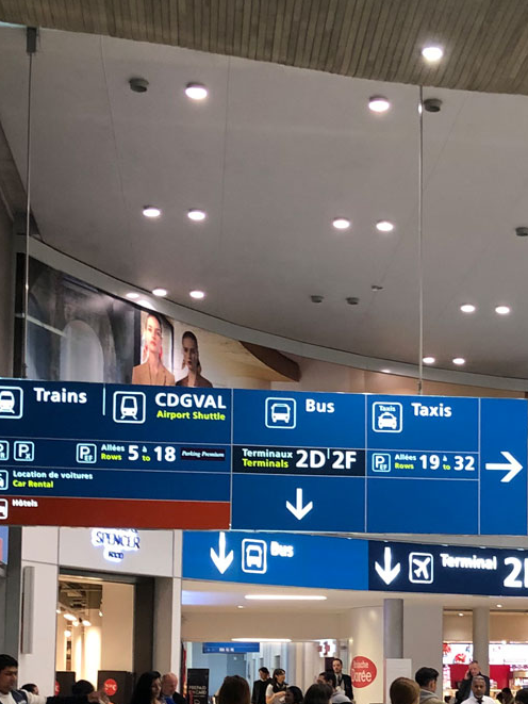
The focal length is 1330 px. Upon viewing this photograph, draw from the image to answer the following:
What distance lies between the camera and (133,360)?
16.5 meters

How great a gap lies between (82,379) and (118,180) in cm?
322

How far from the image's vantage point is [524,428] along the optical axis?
9.64 meters

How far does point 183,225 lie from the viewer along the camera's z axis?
14171mm

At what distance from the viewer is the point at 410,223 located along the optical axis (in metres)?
13.9

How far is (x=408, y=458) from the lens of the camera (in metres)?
9.52

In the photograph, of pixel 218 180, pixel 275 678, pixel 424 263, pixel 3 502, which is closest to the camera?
pixel 3 502

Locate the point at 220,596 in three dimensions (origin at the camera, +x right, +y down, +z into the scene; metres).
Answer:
(-0.72, 4.09, 22.14)

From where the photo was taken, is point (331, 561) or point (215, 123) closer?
point (215, 123)

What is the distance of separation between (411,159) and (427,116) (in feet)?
3.31

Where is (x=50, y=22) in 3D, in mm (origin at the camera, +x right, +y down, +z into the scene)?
(-1279, -1971, 7944)

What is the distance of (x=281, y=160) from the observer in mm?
12129

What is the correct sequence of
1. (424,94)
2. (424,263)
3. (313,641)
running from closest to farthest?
(424,94) → (424,263) → (313,641)

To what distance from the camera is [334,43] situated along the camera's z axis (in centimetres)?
789

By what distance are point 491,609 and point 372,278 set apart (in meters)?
18.3

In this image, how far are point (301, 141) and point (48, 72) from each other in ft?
7.90

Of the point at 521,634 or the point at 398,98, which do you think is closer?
the point at 398,98

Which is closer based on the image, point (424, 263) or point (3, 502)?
point (3, 502)

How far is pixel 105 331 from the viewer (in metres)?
15.9

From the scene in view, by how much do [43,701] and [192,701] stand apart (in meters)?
10.1

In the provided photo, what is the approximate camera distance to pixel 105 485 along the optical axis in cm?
908

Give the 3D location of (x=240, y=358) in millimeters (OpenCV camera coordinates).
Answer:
(-347, 92, 19189)

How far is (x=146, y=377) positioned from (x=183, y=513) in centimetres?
761
